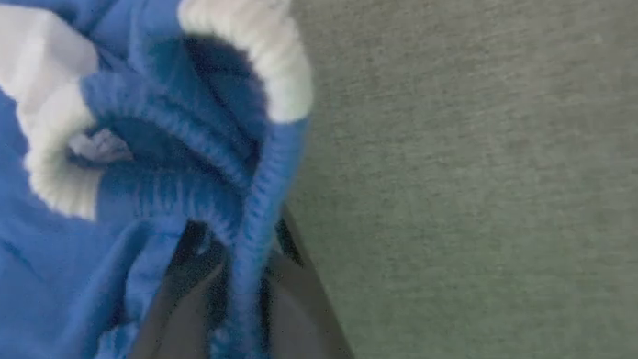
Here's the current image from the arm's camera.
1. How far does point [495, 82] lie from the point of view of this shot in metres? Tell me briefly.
0.111 meters.
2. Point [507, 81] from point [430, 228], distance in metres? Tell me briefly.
Around 0.038 meters.
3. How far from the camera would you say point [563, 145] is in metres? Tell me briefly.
Looks like 0.110 meters.
